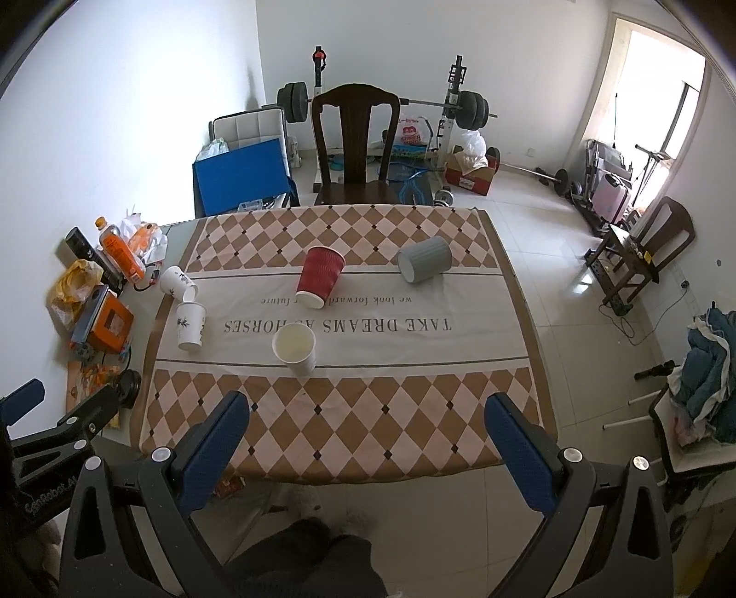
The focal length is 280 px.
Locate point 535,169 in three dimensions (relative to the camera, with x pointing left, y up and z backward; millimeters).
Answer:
(-1789, 1518, -2327)

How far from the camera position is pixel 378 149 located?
2104 millimetres

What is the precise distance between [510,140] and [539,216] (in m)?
0.85

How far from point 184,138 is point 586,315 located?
248.4cm

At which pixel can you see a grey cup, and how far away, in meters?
[424,265], 0.582 meters

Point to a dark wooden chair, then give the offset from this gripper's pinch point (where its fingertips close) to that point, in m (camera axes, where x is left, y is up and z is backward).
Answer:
(354, 147), offset (0.058, 0.852, -1.103)

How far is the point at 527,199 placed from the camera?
2.11 m

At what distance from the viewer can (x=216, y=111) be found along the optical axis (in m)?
1.11

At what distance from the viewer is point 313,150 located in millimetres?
2225

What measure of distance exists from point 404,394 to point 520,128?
9.044ft

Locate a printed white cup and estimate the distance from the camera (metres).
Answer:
[191, 326], 0.499 metres

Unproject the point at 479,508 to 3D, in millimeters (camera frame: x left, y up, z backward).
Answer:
(-472, -815, -907)

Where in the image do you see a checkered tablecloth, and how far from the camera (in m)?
(368,428), 0.466 m

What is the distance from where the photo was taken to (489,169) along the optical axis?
1.87m

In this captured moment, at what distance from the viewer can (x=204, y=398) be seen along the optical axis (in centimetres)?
47.6

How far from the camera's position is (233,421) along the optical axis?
9.9 centimetres

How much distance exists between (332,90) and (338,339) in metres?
1.18

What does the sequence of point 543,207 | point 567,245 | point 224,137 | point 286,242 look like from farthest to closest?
1. point 543,207
2. point 567,245
3. point 224,137
4. point 286,242

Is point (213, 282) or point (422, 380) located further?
point (213, 282)

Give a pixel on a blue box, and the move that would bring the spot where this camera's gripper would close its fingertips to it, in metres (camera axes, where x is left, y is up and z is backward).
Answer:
(241,177), offset (0.592, 0.680, -1.018)

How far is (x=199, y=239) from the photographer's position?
70.7cm

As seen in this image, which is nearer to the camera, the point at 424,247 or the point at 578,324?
the point at 424,247

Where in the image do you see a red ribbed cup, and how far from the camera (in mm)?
(319, 275), 558 mm
